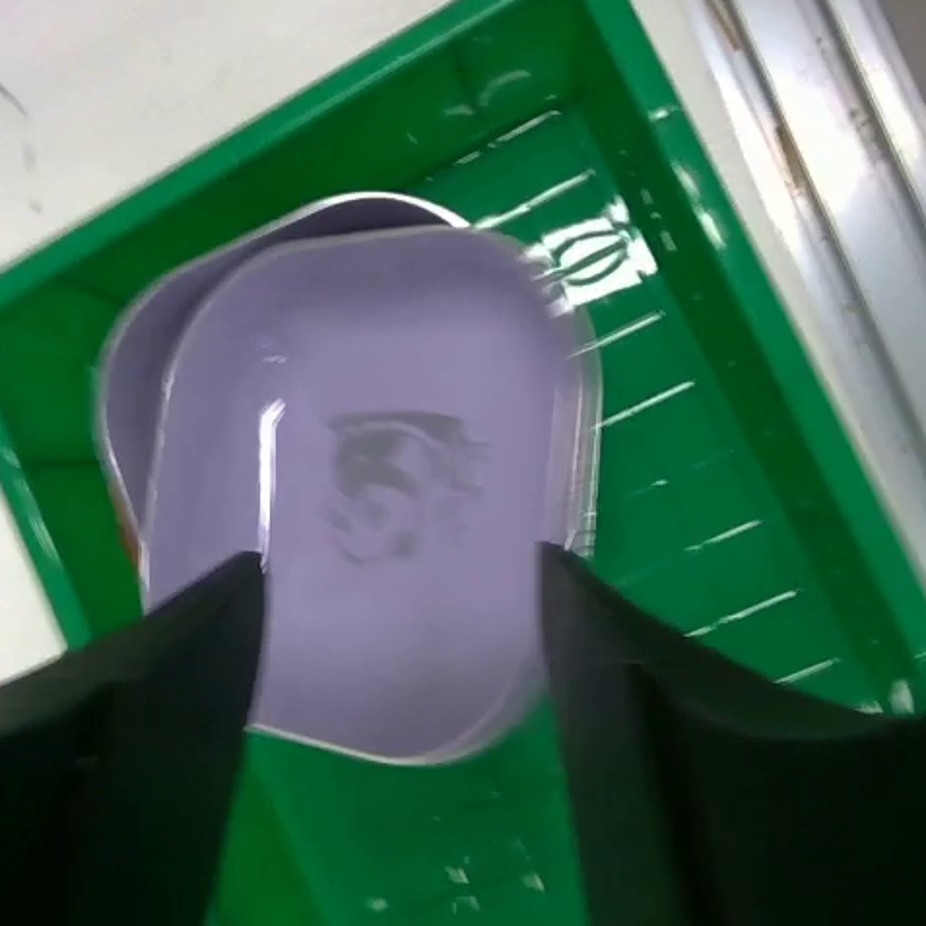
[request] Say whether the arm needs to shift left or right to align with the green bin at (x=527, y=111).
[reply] right
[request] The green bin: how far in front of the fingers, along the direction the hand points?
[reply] 19.1 cm
